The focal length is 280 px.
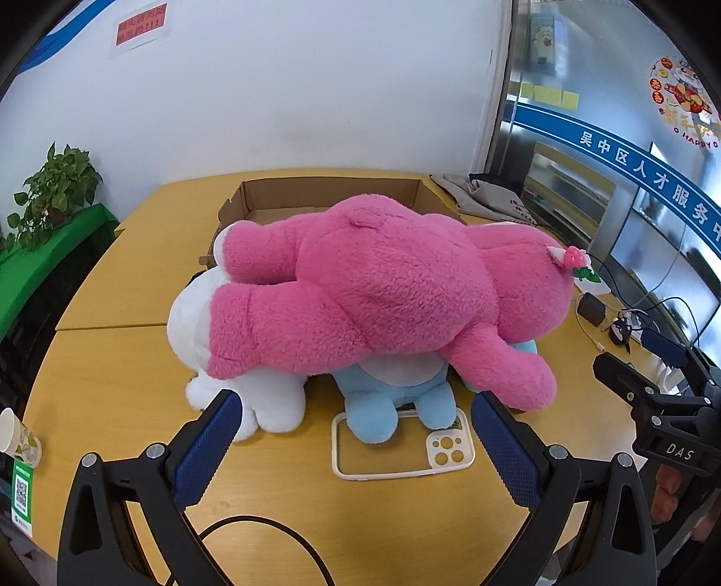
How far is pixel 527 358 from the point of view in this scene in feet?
0.717

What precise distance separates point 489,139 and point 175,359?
1.325 m

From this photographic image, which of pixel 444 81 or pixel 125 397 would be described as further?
pixel 444 81

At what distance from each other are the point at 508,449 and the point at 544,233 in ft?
0.767

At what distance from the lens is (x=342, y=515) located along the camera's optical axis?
209mm

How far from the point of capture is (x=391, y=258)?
177 millimetres

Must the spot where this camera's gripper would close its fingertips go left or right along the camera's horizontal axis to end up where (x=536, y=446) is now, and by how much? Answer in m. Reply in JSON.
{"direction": "right", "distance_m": 0.056}

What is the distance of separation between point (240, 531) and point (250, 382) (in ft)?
0.495

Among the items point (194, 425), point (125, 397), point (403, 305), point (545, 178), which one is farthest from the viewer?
point (545, 178)

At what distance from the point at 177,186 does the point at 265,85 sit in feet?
1.591

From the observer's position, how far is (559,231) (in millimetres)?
783

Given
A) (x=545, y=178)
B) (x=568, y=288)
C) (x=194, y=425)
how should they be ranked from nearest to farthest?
(x=194, y=425), (x=568, y=288), (x=545, y=178)

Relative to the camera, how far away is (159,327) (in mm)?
343

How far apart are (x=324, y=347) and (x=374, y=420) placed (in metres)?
0.098

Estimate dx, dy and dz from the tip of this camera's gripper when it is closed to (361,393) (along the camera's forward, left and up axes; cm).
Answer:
(12.4, -0.4, -4.2)

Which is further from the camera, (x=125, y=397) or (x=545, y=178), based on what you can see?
(x=545, y=178)

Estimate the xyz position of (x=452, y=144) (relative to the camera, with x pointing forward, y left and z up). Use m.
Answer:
(0.957, -0.397, 0.696)

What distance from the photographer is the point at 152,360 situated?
0.987 ft

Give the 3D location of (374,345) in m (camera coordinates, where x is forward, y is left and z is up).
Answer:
(0.197, -0.012, -0.025)

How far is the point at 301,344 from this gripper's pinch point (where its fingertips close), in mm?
70

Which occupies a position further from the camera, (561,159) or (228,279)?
(561,159)

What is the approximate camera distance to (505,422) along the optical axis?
81mm

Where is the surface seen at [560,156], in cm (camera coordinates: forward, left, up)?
(68.3, -73.9, 56.1)

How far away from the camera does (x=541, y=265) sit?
0.205 m

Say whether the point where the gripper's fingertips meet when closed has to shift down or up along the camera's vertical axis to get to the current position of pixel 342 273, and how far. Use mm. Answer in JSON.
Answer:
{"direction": "up", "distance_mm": 60}

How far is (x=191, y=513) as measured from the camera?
0.593ft

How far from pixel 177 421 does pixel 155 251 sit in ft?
1.388
